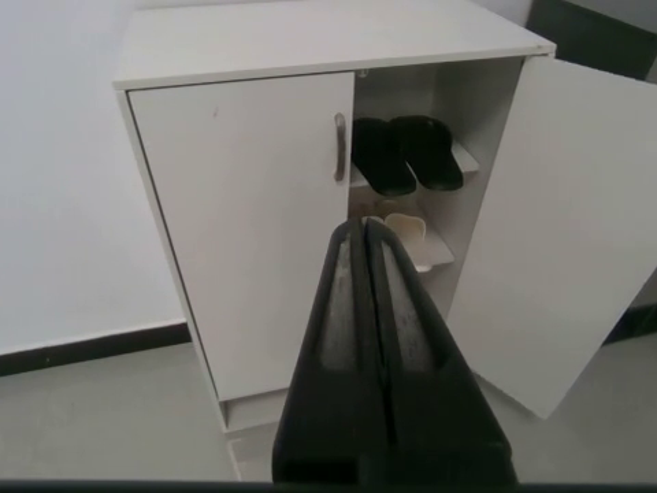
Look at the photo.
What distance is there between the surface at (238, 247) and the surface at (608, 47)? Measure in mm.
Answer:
551 mm
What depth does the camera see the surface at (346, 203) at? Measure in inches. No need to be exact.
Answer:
22 in
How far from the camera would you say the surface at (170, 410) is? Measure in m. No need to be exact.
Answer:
0.91 m
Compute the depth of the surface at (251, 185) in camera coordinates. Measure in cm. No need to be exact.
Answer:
50 cm
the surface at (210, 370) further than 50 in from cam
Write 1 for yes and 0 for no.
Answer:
0
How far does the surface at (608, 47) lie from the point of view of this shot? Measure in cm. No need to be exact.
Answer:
59 cm
